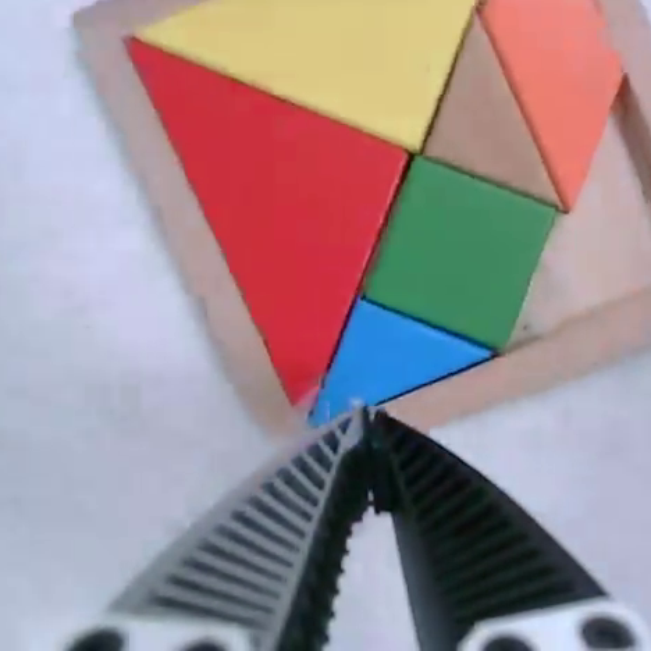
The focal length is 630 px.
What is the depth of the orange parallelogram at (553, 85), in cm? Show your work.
Physical size: about 2.4 cm
Edge pixels: (517, 102), (616, 58)
Apparent size = sqrt((616 - 517)^2 + (102 - 58)^2) = 108 px
Depth = focal length * physical size / apparent size = 630 * 2.4 / 108 = 14.0 cm
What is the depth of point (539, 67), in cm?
14.2
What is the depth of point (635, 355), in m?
0.157
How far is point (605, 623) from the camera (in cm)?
7.5
